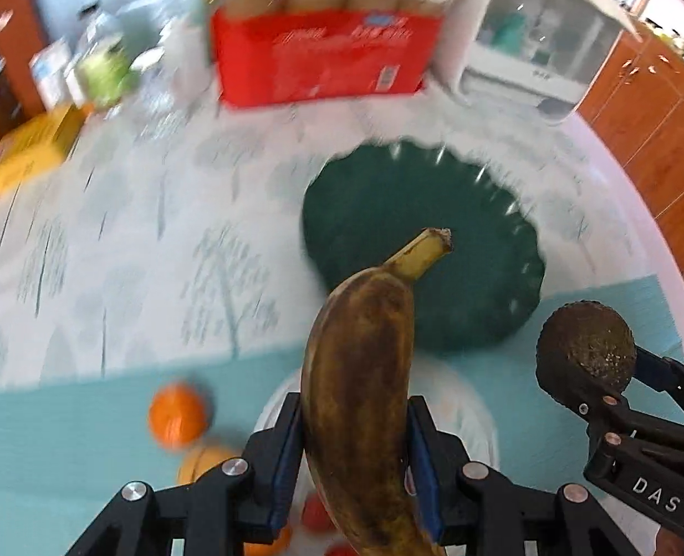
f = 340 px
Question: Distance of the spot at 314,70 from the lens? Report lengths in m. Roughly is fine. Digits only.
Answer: 0.37

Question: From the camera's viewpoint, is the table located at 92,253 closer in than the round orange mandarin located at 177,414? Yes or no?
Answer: no

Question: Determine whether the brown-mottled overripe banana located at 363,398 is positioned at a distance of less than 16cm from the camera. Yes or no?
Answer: yes

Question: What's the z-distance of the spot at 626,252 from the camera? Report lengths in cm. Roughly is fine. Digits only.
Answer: 37

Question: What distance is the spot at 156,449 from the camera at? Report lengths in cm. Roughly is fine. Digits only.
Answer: 21

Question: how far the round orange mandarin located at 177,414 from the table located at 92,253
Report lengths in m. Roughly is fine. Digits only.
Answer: 0.21

